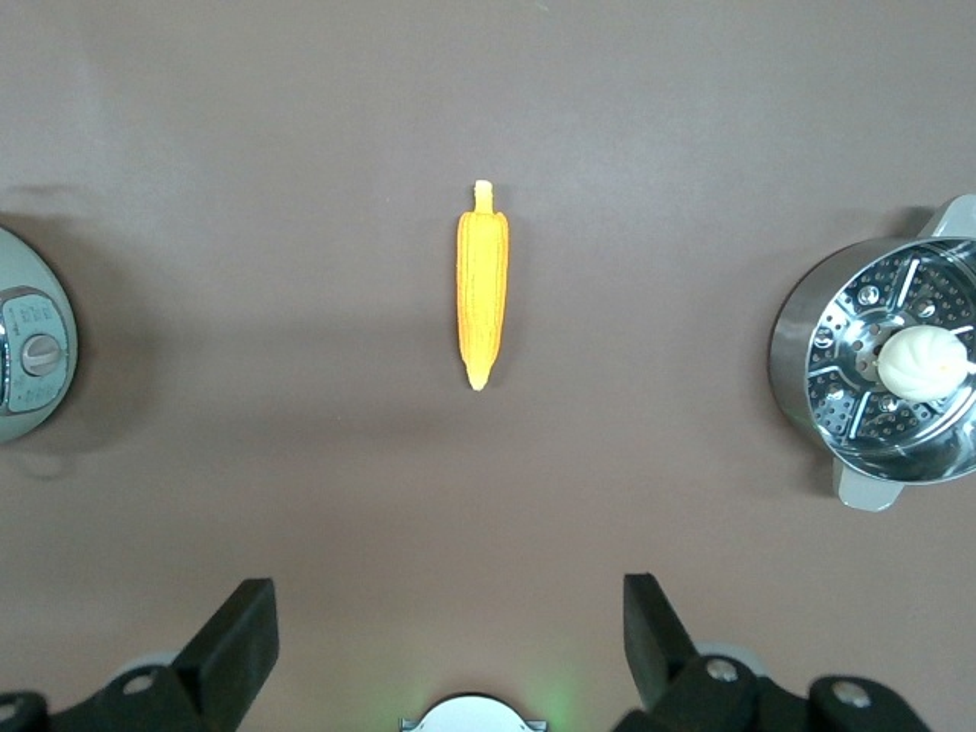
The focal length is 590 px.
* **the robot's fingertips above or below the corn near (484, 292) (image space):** below
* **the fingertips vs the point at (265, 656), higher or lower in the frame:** higher
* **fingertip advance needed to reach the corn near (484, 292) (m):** 0.43
